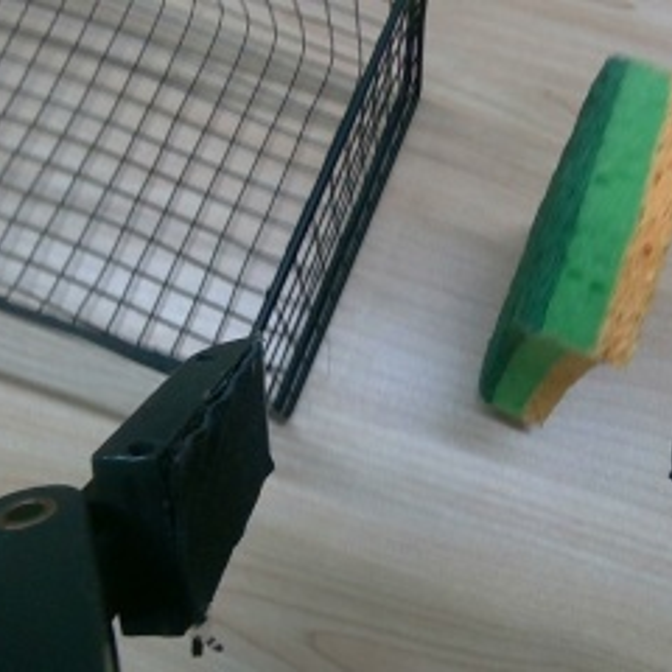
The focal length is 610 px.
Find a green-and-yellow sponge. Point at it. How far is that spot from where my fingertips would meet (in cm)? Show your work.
Where the fingertips would meet: at (467, 371), depth ≈ 11.2 cm
Green-and-yellow sponge: at (589, 239), depth ≈ 12.7 cm
Ahead = object depth − fingertip depth = 12.7 − 11.2 = 1.5 cm
Right of the fingertips ≈ 2.7 cm
Down from the fingertips ≈ -2.7 cm
Total distance = √(ahead² + right² + down²) = √(1.5² + 2.7² + (-2.7)²) = 4.1 cm
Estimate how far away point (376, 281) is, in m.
0.227
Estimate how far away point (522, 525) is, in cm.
20.6
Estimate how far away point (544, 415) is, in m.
0.198
